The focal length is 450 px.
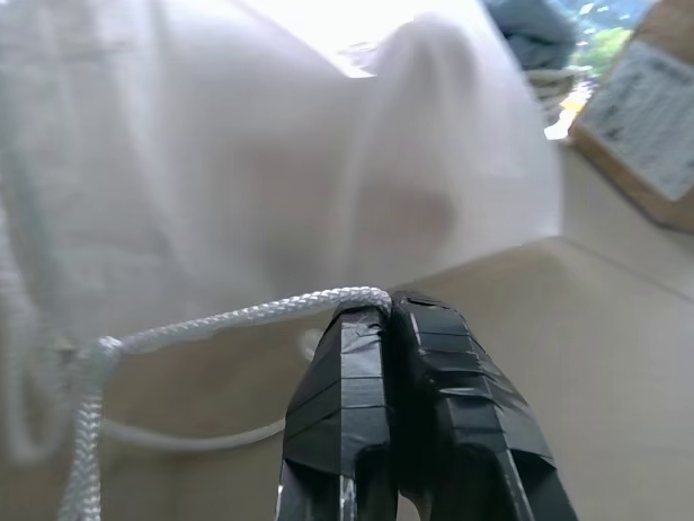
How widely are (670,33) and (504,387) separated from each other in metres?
0.340

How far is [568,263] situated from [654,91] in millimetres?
147

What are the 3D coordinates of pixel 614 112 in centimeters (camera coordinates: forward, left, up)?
(32.8, -19.7, 10.9)

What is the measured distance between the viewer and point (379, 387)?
2.46 inches

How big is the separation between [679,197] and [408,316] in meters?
0.304

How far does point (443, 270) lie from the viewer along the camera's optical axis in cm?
20.2

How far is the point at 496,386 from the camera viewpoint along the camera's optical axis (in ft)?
0.210

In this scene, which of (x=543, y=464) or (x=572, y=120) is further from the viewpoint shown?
(x=572, y=120)

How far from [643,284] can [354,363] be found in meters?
0.262

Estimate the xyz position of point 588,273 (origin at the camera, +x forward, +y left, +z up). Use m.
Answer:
(0.254, -0.138, -0.008)

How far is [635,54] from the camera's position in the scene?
314 mm

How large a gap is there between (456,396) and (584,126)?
0.363 meters

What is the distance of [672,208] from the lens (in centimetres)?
30.0

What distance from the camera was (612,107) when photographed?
33.0cm

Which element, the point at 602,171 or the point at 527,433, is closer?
the point at 527,433

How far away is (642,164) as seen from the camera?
308 mm

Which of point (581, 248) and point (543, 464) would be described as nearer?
point (543, 464)

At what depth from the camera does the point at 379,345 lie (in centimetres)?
7.1

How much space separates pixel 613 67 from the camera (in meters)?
0.330

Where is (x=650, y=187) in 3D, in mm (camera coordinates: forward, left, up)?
(305, -207, 50)
